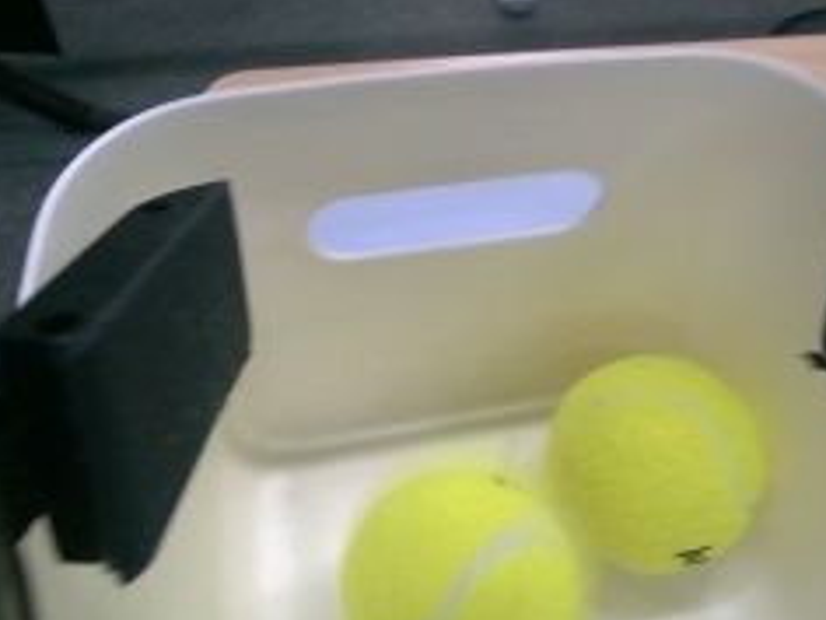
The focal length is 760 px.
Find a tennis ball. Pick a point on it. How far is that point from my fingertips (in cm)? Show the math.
Where the fingertips would meet: at (522, 261), depth ~ 10.8 cm
Tennis ball: at (460, 583), depth ~ 18.8 cm
Forward = object depth - fingertip depth = 18.8 - 10.8 = 8.0 cm
Right of the fingertips ~ -1.2 cm
Down from the fingertips ~ 7.6 cm
Total distance = sqrt(forward**2 + right**2 + down**2) = sqrt(8.0**2 + (-1.2)**2 + 7.6**2) = 11.1 cm
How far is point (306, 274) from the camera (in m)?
0.21
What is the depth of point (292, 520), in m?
0.25
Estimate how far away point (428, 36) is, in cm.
145.4
